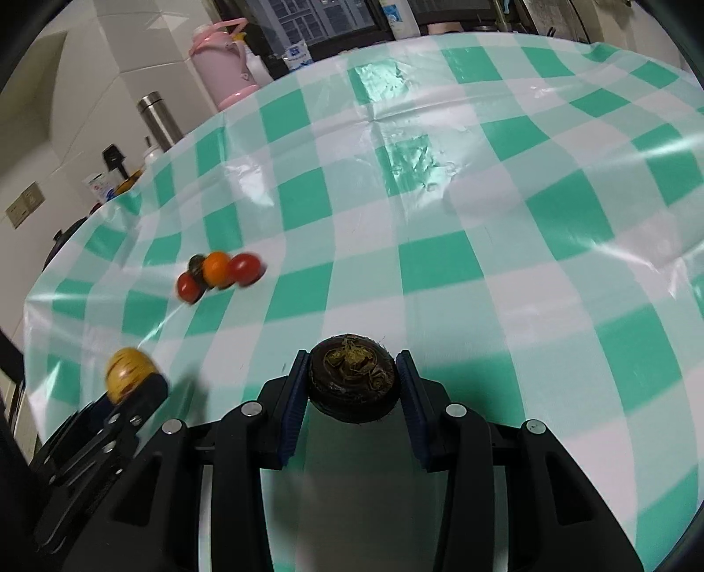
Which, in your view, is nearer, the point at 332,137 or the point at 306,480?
the point at 306,480

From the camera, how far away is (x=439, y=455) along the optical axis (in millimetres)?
60

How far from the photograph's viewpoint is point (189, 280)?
266mm

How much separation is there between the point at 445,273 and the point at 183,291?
27.0 centimetres

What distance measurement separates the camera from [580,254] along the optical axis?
0.137 metres

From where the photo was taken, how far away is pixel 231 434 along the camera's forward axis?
0.062 meters

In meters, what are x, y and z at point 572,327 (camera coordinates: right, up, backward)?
(0.121, -0.020, -0.113)

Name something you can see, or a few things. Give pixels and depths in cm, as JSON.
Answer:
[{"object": "dark fruit", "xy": [354, 379], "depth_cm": 10.0}]

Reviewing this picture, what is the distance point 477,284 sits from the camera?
0.159m

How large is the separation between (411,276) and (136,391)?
19.1 centimetres

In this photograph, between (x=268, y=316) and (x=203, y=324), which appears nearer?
(x=268, y=316)

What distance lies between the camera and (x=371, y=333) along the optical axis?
164 millimetres

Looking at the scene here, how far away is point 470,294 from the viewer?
0.514 feet

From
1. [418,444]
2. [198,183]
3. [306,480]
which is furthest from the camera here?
[198,183]

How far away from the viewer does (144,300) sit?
253mm

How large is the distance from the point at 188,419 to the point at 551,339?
25.0cm

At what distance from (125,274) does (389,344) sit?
13.67 inches

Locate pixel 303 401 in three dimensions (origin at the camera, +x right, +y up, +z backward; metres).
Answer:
(-0.019, -0.042, -0.095)
